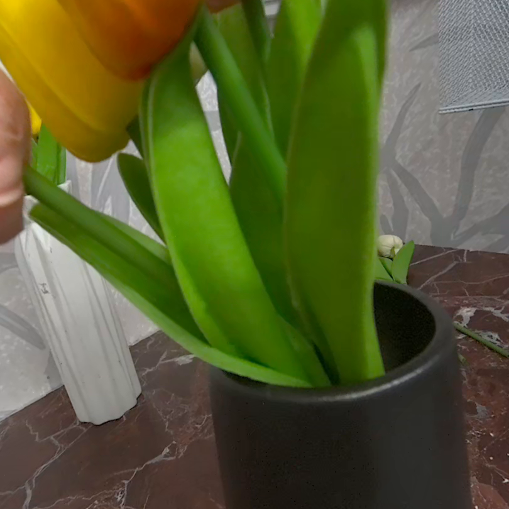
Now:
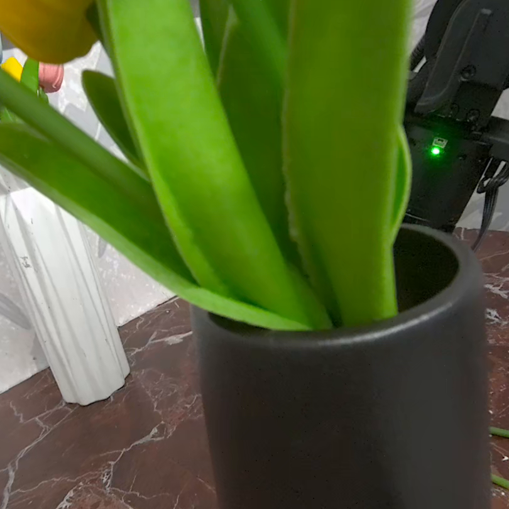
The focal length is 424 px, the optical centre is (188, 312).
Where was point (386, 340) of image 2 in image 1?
[369, 398]
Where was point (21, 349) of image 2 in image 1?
[36, 369]
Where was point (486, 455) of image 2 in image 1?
[467, 490]
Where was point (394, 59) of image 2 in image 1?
moved
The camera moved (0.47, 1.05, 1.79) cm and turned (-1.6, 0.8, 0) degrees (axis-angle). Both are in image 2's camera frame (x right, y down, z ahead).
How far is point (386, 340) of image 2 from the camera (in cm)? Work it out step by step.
In image 1: (369, 398)
Lens distortion: small, but non-square pixels can throw off triangulation
Estimated depth ≈ 7.9 cm
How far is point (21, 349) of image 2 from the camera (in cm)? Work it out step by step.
In image 1: (36, 369)
Lens distortion: small
With the camera's turn undone = (36, 369) rotated by (1.6, -0.8, 0) degrees = (30, 357)
Shift in x = 30 - 21 = 9 px, too small to triangulate
Estimated depth ≈ 57.8 cm
